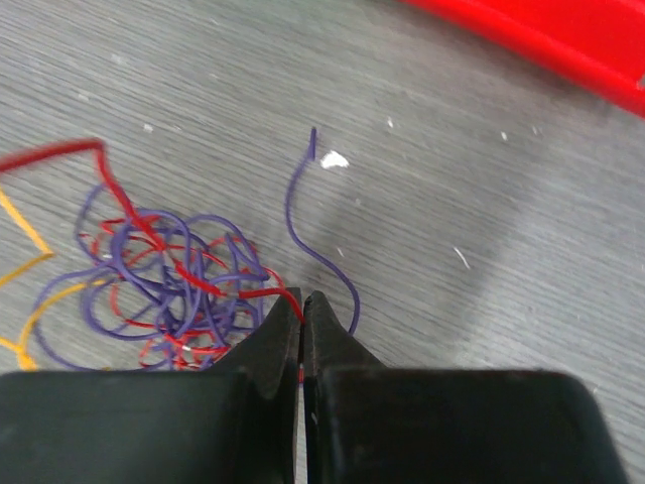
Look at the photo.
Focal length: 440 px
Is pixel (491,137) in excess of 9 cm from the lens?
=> yes
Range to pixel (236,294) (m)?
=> 0.184 m
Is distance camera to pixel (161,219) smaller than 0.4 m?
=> yes
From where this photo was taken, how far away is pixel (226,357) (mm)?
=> 88 mm
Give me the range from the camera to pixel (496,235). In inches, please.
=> 6.9 in
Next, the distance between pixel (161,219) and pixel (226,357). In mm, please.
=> 116 mm
